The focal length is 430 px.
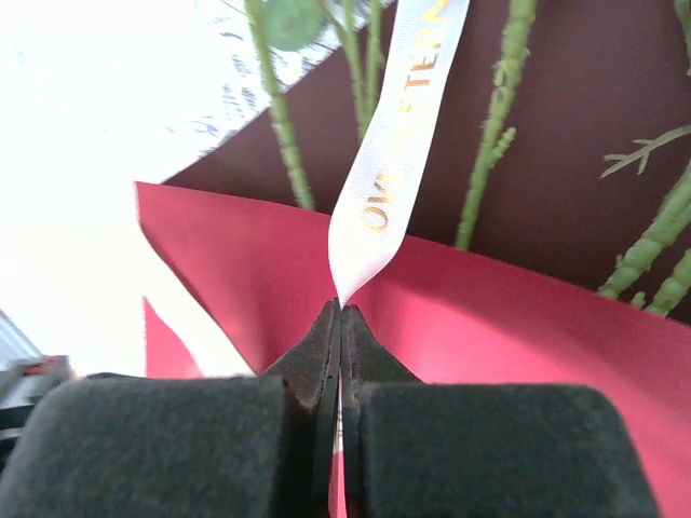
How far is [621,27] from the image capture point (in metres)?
0.12

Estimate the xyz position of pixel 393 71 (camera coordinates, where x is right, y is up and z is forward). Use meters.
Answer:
(0.016, 0.066, 0.151)

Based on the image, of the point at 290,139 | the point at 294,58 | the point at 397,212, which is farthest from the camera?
the point at 294,58

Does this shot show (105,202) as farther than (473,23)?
Yes

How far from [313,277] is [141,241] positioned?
8.6cm

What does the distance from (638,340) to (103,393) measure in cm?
12.4

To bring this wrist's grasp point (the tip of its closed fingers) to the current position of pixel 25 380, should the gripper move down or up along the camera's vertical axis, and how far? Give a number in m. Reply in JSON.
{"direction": "down", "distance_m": 0.023}

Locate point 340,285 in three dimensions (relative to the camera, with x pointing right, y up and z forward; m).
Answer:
(-0.002, -0.009, 0.143)

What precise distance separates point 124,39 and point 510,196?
0.25 metres

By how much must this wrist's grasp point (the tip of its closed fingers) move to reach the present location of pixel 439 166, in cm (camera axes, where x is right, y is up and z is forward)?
(3.8, 5.5, 1.9)

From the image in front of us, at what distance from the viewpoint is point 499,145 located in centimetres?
14.4

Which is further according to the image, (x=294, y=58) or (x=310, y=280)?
(x=294, y=58)

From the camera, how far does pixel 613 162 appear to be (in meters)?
0.13

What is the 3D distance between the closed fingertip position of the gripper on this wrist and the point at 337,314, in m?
0.02

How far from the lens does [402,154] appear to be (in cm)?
14.5

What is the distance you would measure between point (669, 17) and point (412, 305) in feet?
0.37

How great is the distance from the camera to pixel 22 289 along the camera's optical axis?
476 millimetres

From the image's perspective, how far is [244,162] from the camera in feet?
0.77

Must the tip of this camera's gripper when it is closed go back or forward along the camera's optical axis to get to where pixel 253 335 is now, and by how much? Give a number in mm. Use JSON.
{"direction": "forward", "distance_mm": 32}

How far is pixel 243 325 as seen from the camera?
18.2cm

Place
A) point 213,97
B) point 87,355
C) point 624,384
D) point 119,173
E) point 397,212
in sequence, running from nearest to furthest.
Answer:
point 624,384 < point 397,212 < point 213,97 < point 119,173 < point 87,355

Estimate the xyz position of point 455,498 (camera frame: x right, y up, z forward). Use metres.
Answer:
(0.008, -0.017, 0.029)

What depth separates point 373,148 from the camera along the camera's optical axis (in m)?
0.15

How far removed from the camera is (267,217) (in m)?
0.17

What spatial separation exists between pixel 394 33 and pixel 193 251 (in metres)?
0.12

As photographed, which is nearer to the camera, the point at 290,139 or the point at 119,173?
the point at 290,139
